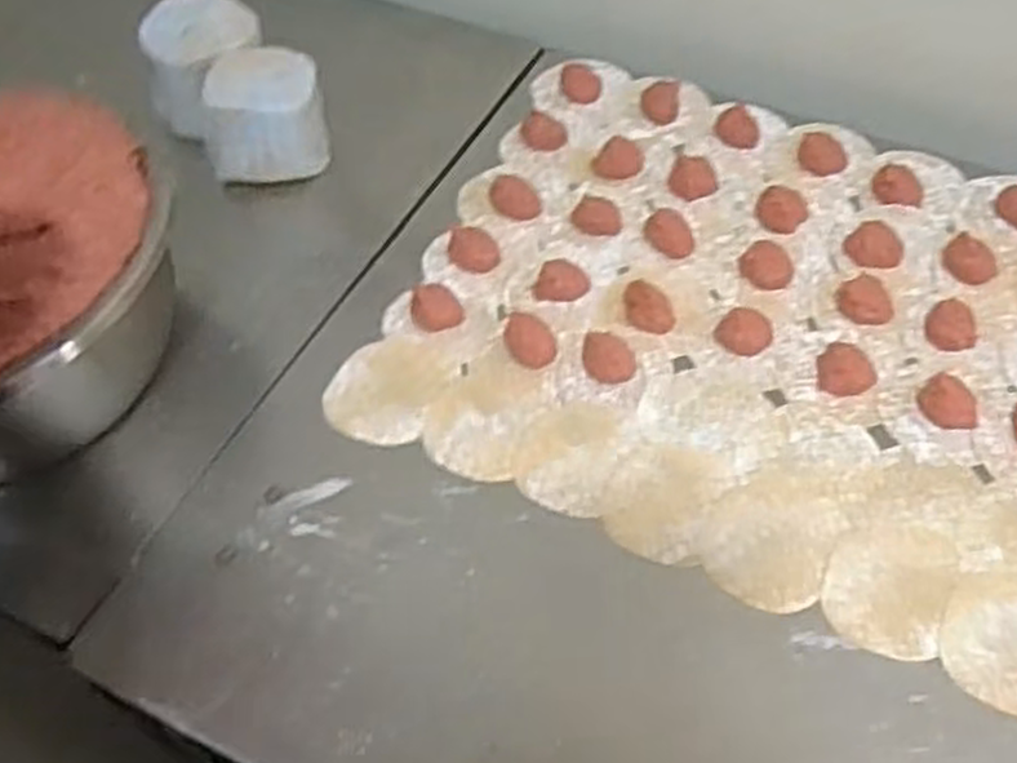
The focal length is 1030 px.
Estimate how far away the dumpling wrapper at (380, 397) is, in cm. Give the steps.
Edges: (420, 337), (360, 441)
True span ≈ 7.9 cm
Span in the image = √((420 - 360)² + (441 - 337)²) = 120 px
Depth = focal length × true span / span in the image = 1030 × 7.9 / 120 = 67.8 cm
